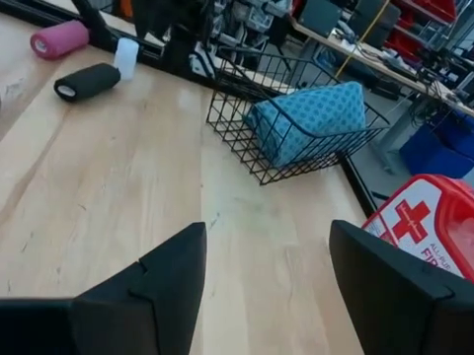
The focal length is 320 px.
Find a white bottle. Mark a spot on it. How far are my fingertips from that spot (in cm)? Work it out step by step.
Where the fingertips would meet: pixel (267, 233), depth ≈ 10.9 cm
White bottle: pixel (126, 53), depth ≈ 52.3 cm
Forward = object depth − fingertip depth = 52.3 − 10.9 = 41.4 cm
Right of the fingertips ≈ -19.1 cm
Down from the fingertips ≈ -22.5 cm
Total distance = √(forward² + right² + down²) = √(41.4² + (-19.1)² + (-22.5)²) = 50.8 cm
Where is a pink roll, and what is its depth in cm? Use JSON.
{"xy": [58, 39], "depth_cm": 49.2}
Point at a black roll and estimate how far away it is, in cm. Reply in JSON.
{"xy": [89, 82], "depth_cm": 45.2}
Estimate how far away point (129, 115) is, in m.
0.48
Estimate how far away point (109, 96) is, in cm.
49.7
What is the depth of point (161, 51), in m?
0.64
